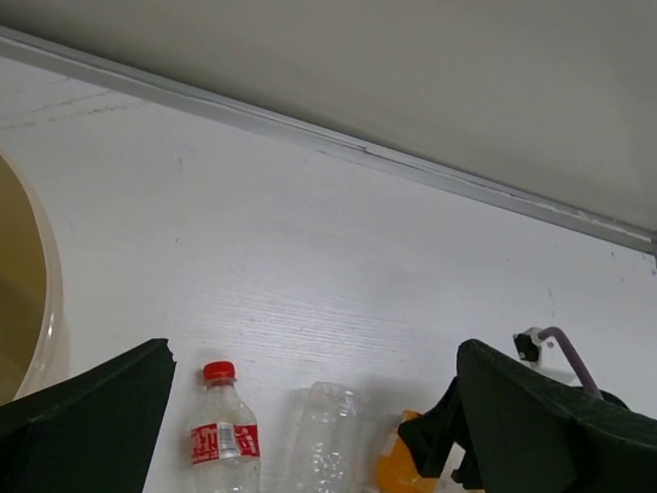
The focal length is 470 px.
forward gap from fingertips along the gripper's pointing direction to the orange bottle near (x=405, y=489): 6 centimetres
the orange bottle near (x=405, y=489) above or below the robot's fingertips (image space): Below
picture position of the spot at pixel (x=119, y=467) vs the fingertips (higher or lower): Lower
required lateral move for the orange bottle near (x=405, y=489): Right
